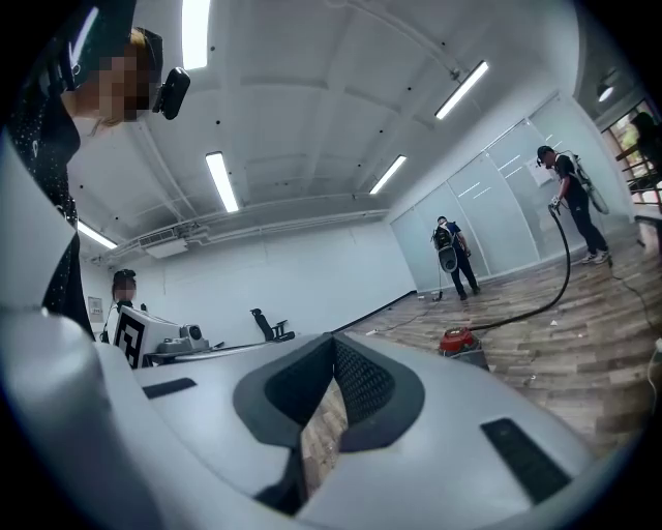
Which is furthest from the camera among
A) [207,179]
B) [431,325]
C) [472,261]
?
[472,261]

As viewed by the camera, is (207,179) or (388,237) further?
(388,237)

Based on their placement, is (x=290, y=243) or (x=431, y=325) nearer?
(x=431, y=325)

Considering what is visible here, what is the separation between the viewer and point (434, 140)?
2.856 m

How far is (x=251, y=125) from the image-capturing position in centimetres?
201.9

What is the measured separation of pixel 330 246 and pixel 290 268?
4.312 feet

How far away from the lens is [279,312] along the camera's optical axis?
11.567ft

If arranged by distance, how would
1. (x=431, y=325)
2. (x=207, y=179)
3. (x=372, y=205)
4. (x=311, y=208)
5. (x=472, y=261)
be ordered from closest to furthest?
(x=431, y=325) < (x=207, y=179) < (x=472, y=261) < (x=311, y=208) < (x=372, y=205)

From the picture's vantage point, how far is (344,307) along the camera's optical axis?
4.093 m

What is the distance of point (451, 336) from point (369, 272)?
372.4cm

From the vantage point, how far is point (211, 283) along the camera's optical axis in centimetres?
318.2

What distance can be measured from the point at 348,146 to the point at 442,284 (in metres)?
4.426

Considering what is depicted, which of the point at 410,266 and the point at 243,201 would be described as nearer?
the point at 243,201

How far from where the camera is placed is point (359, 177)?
433.5 cm

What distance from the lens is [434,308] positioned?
2.738m

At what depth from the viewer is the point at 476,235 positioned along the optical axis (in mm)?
2793

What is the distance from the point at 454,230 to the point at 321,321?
3.603 meters

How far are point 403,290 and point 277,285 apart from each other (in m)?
3.891

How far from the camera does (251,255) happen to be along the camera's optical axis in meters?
3.696

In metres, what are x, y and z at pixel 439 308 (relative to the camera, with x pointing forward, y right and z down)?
(2.658, 2.091, 0.948)

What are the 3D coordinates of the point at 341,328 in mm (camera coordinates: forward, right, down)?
(3890, 238, 1776)

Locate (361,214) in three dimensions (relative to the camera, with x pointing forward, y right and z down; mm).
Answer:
(4526, 860, -1378)

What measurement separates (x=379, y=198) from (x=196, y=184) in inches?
209.36
